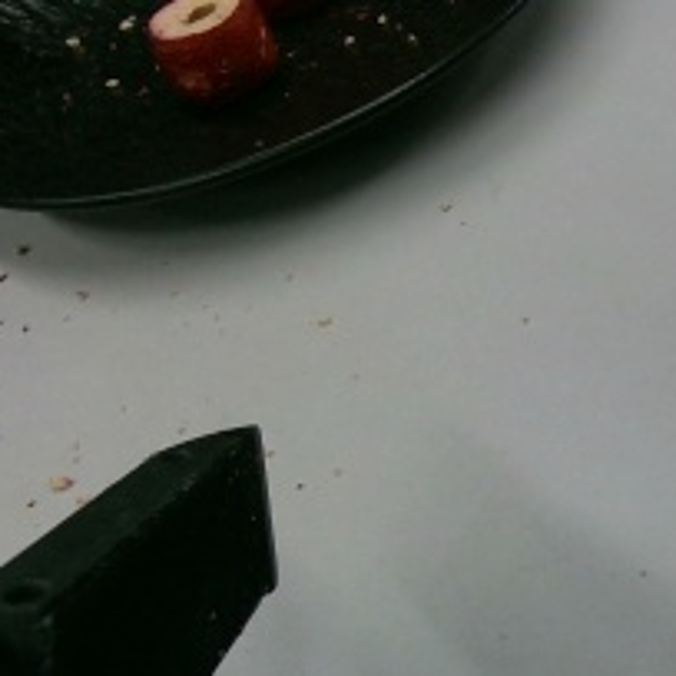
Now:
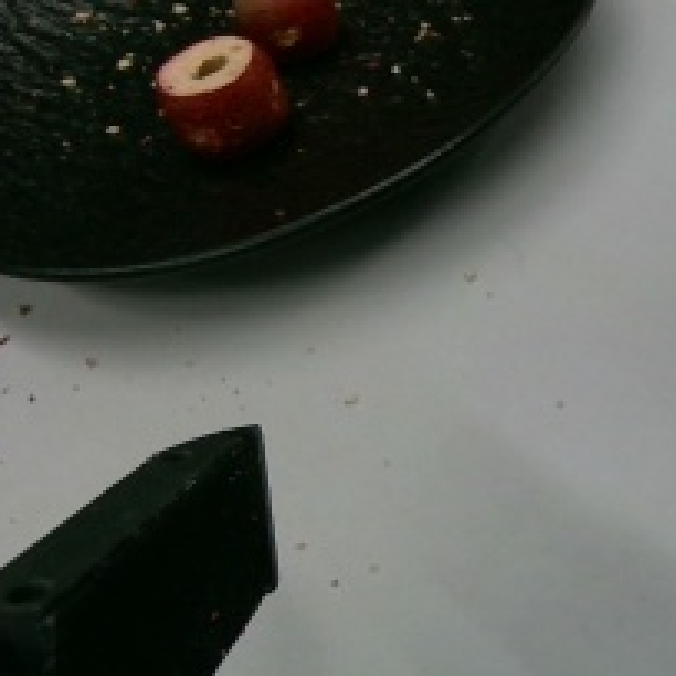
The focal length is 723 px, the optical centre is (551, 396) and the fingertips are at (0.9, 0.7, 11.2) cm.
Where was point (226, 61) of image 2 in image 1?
[215, 6]
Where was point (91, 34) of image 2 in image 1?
out of view
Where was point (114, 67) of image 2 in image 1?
[117, 28]
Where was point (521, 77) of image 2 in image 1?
[497, 12]
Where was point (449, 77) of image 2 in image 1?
[431, 22]
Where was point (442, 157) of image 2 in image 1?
[417, 85]
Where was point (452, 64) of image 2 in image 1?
[435, 11]
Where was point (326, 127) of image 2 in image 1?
[312, 73]
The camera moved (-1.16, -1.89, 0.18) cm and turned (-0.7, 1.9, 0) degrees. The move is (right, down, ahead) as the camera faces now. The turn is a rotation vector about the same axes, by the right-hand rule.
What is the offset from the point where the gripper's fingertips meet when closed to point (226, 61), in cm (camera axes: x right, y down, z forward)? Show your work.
In image 1: (215, 6)
Lens distortion: small
Corrected for the turn = (215, 6) rotated by (0.7, -1.9, 0) degrees = (183, -12)
Shift in y = -12 - 61 = -73 px
Pixels from centre = -12 - 396 = -408 px
Depth = (focal length * move down - pixels from centre * move ahead) / shift = (723 * (-1.89) - (-408) * 0.18) / (-73) = (-1366.47 - (-73.44)) / (-73) = -1293.03 / (-73) = 17.7 cm
Right of the camera ~ -8.1 cm
Down from the camera ~ -8.4 cm
Offset = (right, down, depth) - fingertips = (-8.1, -8.4, 17.7) - (0.9, 0.7, 11.2) = (-9.0, -9.1, 6.5) cm
If I closed now, would that point be between the fingertips? no
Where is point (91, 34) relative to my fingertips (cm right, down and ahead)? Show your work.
In image 1: out of view, so can't triangulate
Estimated depth ~ 23.2 cm
Right of the camera ~ -15.0 cm
Down from the camera ~ -11.8 cm
Offset = (right, down, depth) - fingertips = (-15.0, -11.8, 23.2) - (0.9, 0.7, 11.2) = (-15.9, -12.5, 12.0) cm
If I closed now, would that point be between the fingertips? no
